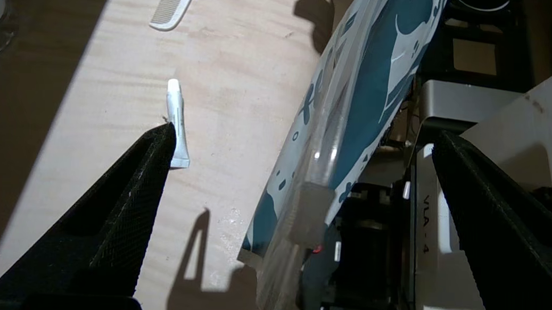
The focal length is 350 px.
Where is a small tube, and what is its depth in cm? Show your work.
Position in the image: (176, 104)
Edge pixels: (175, 78), (180, 167)
Span in pixels = sqrt((180 - 175)**2 + (167 - 78)**2) = 89 px
Physical span ~ 7.4 cm
Distance from the camera = focal length * physical span / span in pixels = 350 * 7.4 / 89 = 29.1 cm
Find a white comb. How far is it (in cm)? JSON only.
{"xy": [171, 12], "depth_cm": 31.1}
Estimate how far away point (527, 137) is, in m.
0.233
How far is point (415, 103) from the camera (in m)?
0.438
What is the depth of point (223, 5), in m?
0.322
